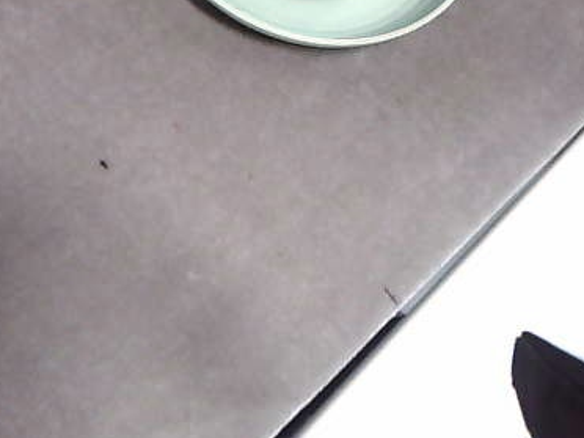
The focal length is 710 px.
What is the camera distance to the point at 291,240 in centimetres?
36.0

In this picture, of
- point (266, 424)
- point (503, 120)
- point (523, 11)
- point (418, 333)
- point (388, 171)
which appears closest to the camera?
point (266, 424)

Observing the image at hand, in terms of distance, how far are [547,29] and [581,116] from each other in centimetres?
6.1

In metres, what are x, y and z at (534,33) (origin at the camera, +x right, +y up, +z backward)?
(0.148, 0.114, -0.442)

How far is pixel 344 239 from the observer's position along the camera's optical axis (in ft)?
1.20

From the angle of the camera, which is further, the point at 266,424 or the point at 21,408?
the point at 266,424

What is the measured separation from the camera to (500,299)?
1.236ft

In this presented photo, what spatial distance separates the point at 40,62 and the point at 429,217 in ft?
0.72

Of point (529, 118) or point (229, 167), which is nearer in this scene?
point (229, 167)

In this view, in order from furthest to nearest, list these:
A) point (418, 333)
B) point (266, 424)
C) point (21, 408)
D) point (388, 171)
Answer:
point (388, 171), point (418, 333), point (266, 424), point (21, 408)

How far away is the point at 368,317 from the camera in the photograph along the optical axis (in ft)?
1.17

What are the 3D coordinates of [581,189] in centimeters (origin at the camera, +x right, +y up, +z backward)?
(16.2, 1.7, -41.1)

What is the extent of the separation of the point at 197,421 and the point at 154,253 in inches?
3.14

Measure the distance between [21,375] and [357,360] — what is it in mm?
155

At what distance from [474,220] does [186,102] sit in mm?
166

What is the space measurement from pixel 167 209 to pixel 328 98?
0.11 meters

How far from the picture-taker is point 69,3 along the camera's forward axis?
0.37 metres

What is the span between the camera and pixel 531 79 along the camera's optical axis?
16.90 inches

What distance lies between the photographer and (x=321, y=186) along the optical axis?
37.4cm

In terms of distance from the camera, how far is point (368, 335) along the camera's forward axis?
0.35 meters

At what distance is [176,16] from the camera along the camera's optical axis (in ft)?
1.27

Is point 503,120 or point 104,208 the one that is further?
point 503,120

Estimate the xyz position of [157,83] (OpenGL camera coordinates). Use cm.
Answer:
(-7.1, 7.1, -37.0)
